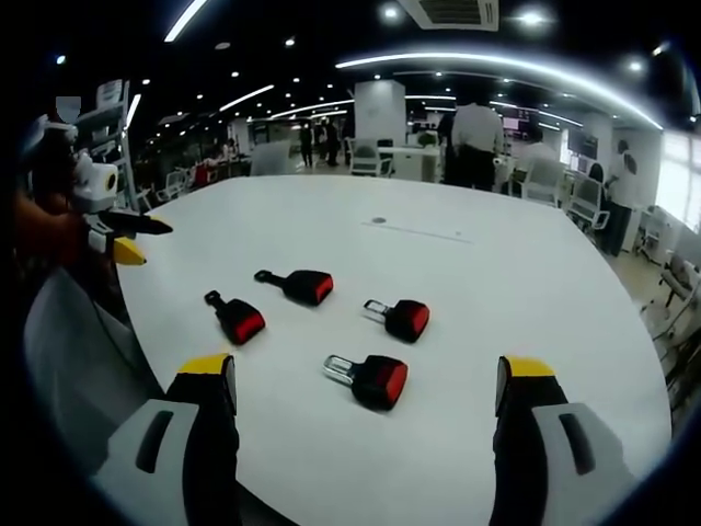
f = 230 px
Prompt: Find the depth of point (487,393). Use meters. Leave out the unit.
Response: 0.198

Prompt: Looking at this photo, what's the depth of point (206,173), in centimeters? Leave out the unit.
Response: 388.0

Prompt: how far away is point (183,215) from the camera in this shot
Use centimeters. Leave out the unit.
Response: 93.2

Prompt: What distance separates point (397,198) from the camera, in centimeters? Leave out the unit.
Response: 90.4

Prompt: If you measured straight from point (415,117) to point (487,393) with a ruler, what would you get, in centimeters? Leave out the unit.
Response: 689.2

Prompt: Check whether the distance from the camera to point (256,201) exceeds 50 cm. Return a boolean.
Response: true

